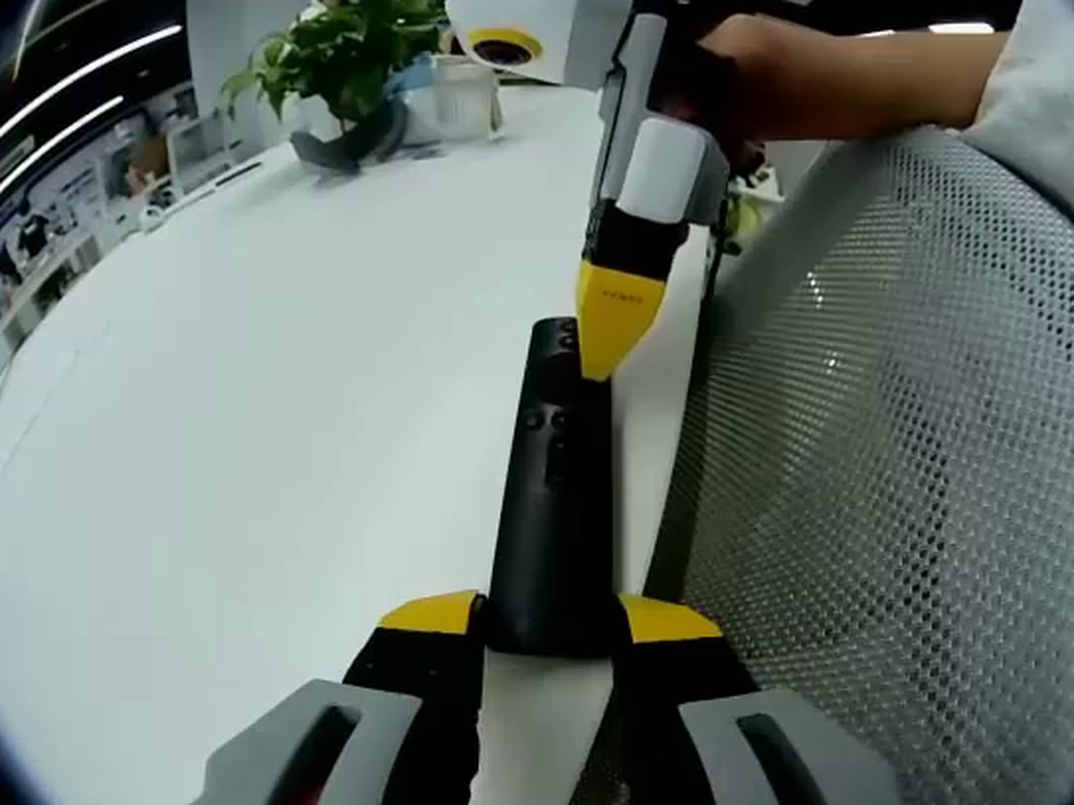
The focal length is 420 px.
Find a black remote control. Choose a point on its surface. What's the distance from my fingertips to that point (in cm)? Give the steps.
Where the fingertips would meet: pixel (545, 548), depth: about 12.4 cm
Black remote control: pixel (552, 598), depth: about 10.8 cm
Forward = object depth - fingertip depth = 10.8 - 12.4 = -1.6 cm
Right of the fingertips: about 0.2 cm
Down from the fingertips: about 0.9 cm
Total distance = sqrt(forward^2 + right^2 + down^2) = sqrt((-1.6)^2 + 0.2^2 + 0.9^2) = 1.8 cm
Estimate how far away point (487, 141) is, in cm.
53.4
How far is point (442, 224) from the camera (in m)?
0.319
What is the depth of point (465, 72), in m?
0.448
